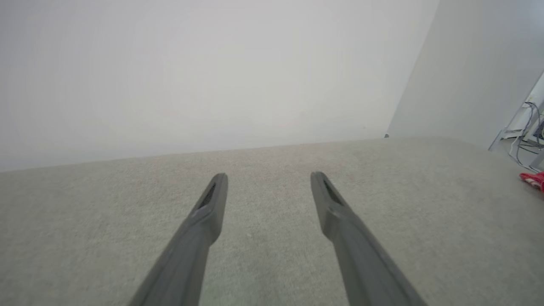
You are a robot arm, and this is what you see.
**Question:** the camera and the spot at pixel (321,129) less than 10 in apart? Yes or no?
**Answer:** no

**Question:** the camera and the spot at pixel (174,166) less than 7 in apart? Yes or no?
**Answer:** no

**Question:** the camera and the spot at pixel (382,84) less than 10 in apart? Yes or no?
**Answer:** no

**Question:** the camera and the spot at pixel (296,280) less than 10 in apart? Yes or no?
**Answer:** yes

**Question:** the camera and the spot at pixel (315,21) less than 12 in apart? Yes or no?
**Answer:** no

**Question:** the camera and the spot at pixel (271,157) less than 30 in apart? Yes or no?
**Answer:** yes

